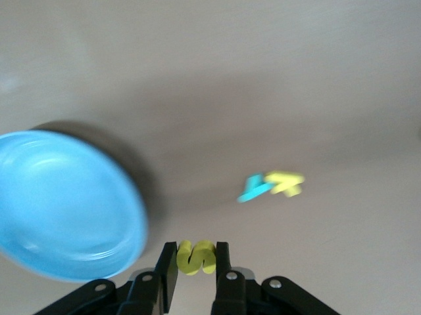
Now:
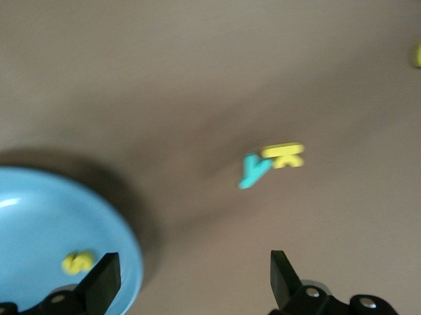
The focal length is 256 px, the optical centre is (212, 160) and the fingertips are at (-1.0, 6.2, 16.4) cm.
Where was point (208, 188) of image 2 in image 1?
[212, 194]
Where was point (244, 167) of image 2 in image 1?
[246, 185]
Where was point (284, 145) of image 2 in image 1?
[288, 173]
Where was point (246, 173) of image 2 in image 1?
[246, 190]
